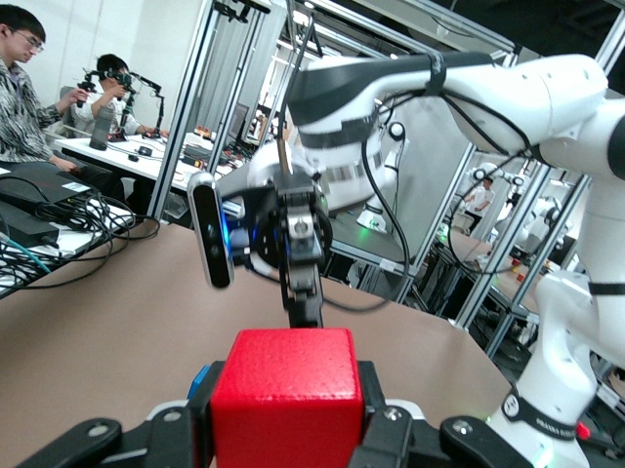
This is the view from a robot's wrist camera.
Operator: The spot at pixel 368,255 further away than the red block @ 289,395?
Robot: yes
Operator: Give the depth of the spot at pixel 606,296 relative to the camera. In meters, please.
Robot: 0.571 m
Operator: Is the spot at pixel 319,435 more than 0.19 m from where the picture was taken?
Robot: no
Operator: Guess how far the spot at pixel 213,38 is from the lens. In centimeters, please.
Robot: 114.4 cm
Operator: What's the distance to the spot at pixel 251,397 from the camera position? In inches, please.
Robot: 4.8 in
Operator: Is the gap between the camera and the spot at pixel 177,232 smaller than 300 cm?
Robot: yes
